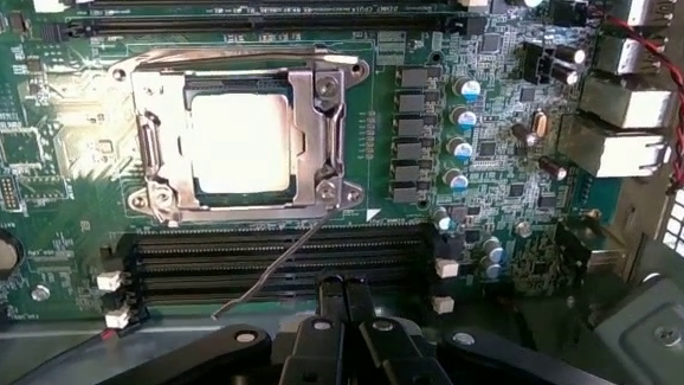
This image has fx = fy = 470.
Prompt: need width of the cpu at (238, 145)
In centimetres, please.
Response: 4.0

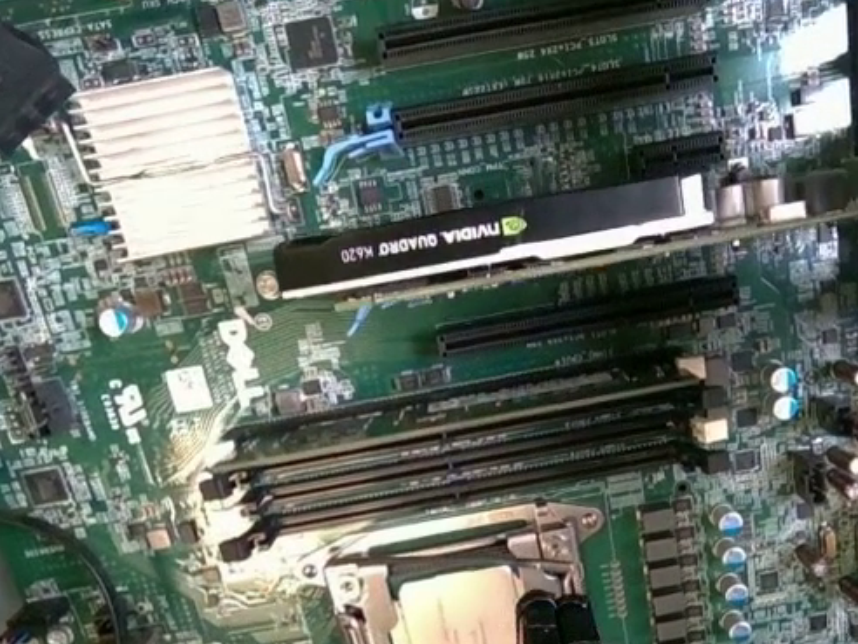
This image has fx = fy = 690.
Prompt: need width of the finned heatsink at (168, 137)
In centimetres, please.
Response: 4.2

